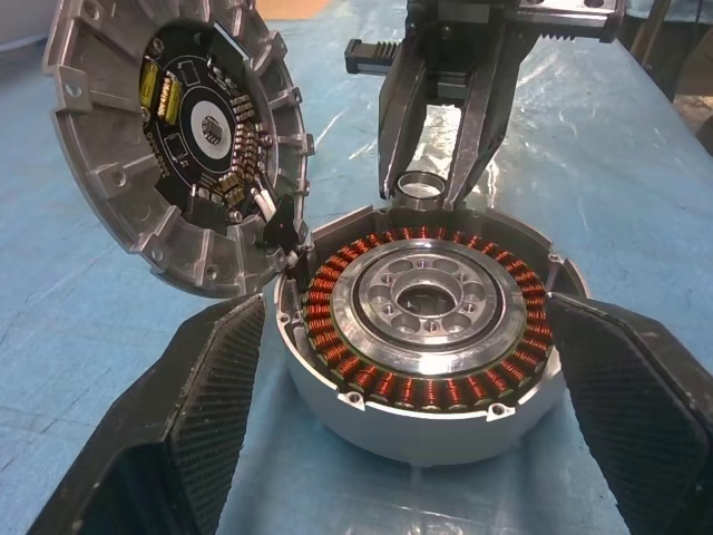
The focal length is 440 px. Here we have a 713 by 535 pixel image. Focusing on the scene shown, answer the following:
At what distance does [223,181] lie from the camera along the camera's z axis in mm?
122

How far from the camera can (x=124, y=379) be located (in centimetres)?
15.5

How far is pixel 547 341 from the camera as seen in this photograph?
123 millimetres

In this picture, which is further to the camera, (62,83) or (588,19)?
(588,19)

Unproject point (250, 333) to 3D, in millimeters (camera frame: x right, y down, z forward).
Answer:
(-23, 14, 95)

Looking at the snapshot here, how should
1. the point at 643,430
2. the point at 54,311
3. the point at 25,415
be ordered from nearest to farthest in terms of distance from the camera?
the point at 643,430, the point at 25,415, the point at 54,311

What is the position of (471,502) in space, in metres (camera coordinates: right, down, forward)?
(0.031, 0.063, 0.118)

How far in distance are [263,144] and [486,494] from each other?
12.4cm

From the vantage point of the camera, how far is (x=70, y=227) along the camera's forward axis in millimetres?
231

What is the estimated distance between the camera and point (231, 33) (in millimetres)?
124

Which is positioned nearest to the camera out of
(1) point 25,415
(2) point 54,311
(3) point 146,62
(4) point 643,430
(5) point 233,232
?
(4) point 643,430

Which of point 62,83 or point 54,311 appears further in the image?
point 54,311

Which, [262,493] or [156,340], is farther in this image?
[156,340]

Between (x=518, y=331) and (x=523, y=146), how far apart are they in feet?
0.607

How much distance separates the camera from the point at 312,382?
0.370 feet

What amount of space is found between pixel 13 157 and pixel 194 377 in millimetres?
335

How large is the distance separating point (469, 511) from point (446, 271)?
0.235 feet

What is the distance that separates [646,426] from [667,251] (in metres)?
0.156

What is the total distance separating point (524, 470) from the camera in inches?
4.86

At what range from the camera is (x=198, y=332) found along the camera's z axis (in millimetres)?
78

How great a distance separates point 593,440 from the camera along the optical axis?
0.084 m

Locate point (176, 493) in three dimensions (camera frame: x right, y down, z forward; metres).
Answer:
(-0.025, 0.031, 0.061)

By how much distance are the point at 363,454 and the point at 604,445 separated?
6.9 cm
